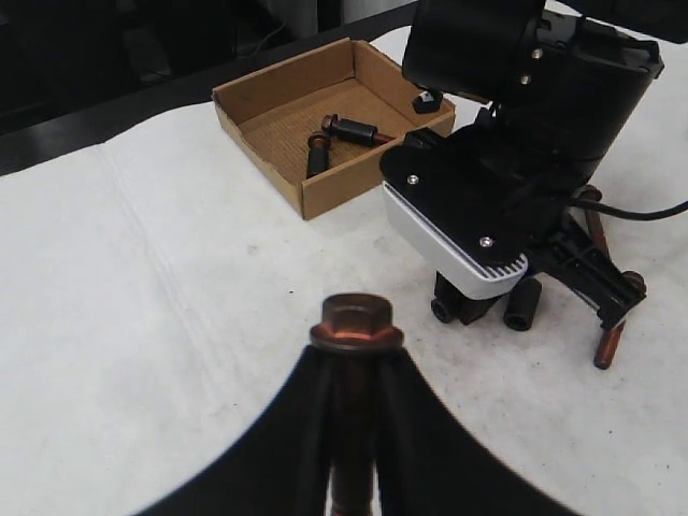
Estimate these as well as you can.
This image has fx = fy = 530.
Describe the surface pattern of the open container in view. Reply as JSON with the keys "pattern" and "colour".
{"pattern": "plain", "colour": "brown"}

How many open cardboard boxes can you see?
Just one.

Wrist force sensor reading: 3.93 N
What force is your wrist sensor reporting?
My wrist sensor is reporting a force of 3.93 N.

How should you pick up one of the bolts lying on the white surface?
Grip it firmly around its shaft.

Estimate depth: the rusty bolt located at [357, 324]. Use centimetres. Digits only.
10.9

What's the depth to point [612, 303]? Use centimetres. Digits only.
27.1

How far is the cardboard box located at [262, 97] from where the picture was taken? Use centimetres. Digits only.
50.2

